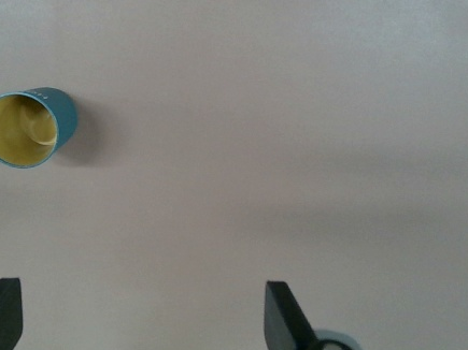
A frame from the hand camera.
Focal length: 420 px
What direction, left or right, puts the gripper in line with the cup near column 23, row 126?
left
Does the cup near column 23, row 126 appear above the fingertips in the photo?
yes
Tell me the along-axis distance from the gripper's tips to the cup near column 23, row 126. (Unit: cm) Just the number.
36.8
